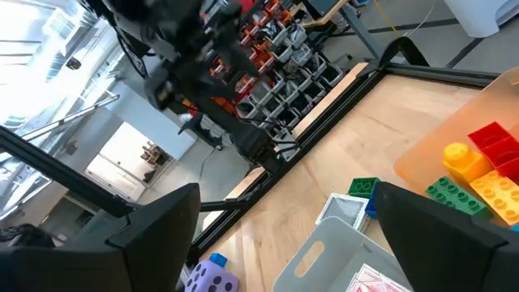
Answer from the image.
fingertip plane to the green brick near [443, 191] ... 185mm
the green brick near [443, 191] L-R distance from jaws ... 215mm to the right
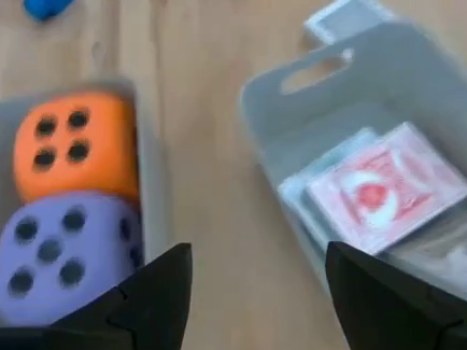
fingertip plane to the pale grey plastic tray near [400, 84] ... 188mm
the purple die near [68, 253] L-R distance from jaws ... 103mm to the left
